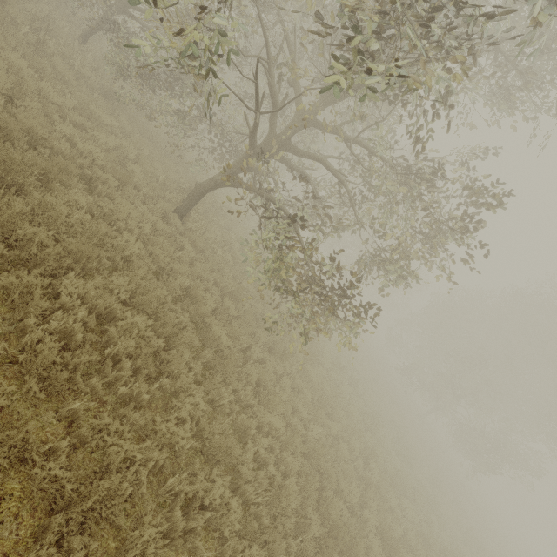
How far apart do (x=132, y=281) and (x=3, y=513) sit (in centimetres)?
364

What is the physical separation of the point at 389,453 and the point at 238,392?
34.3ft

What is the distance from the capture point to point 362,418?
12875 millimetres

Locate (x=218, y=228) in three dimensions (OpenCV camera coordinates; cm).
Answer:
(-254, -210, 1171)

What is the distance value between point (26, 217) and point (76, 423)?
3237mm

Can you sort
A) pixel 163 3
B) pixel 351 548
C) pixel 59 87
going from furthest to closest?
1. pixel 59 87
2. pixel 351 548
3. pixel 163 3

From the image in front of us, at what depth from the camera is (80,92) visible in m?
8.31

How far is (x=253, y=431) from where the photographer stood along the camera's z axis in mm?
5973

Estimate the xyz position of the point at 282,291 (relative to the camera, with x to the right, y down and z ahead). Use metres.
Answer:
(0.11, 0.37, 7.59)

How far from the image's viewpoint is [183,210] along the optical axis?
943 centimetres

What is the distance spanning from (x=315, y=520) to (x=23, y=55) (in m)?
14.1

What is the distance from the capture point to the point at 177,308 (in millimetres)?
6586

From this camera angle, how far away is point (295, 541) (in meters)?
5.30

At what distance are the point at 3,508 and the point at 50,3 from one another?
15223 millimetres

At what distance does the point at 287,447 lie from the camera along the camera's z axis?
6941 mm

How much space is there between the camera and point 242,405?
21.7 feet

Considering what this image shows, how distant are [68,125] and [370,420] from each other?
54.9 ft

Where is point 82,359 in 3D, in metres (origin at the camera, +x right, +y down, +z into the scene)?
(-2.76, 1.14, 3.91)

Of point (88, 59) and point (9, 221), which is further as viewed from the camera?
point (88, 59)

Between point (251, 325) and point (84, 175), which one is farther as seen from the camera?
point (251, 325)

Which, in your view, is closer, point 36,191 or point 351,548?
point 36,191

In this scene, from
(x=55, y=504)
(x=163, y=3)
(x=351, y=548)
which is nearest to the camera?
(x=55, y=504)

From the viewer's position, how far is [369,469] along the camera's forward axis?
33.0ft
